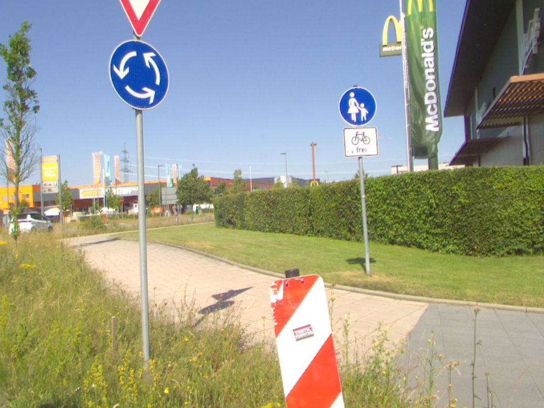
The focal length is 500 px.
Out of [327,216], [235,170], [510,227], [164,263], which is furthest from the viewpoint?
[235,170]

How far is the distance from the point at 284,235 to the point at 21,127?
349 inches

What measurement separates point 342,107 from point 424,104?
15.9 meters

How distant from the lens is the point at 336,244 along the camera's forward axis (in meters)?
13.4

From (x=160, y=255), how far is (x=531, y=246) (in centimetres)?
813

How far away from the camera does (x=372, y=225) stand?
13.3 metres

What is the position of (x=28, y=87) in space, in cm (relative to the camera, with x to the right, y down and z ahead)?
(-689, -316, 1354)

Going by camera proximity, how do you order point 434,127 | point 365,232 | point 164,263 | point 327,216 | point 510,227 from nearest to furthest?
point 510,227 → point 164,263 → point 365,232 → point 327,216 → point 434,127

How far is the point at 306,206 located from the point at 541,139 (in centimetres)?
897

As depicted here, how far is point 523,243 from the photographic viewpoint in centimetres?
1007

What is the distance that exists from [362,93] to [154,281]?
4677mm

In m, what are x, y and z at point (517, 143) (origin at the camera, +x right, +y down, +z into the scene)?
(10.78, -2.57, 23.46)

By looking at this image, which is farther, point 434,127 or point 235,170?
point 235,170

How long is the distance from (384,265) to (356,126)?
113 inches

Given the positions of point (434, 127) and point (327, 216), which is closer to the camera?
point (327, 216)

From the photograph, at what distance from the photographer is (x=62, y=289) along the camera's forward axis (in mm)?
7362

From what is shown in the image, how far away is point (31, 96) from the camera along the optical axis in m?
13.7

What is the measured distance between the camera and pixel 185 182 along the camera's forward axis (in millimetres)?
44765

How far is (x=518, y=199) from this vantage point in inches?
387

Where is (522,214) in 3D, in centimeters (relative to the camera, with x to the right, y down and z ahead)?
(461, 19, 983)

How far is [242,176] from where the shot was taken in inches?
2238

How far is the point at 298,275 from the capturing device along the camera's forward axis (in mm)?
8424
